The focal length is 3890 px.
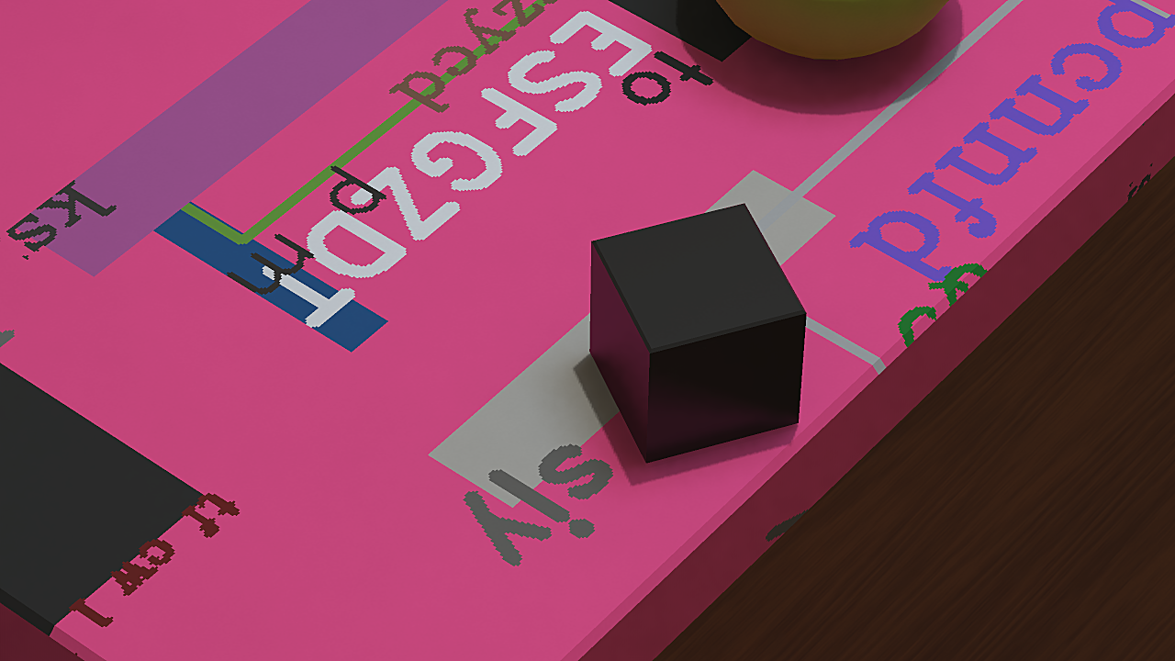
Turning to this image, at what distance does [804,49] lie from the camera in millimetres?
975

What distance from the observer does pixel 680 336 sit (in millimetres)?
875

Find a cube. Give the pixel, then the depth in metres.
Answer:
[696, 332], 0.876 metres

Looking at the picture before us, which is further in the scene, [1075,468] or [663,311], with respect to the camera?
[1075,468]

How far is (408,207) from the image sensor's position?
958 mm

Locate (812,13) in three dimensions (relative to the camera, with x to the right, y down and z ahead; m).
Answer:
(0.056, -0.078, 0.960)

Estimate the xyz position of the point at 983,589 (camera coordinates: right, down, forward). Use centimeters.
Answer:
(17.1, 11.2, 168.5)

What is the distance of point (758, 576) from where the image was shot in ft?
5.540

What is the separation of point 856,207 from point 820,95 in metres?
0.041

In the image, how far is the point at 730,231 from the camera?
899mm

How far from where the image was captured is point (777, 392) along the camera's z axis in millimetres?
898

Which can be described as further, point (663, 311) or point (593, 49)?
point (593, 49)

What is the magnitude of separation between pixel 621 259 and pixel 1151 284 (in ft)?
3.144

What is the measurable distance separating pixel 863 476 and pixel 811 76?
2.464 feet

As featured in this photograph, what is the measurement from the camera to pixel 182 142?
973 millimetres

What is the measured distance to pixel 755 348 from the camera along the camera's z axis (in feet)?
2.900

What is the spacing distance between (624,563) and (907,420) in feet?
2.906

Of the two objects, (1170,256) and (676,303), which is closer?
(676,303)
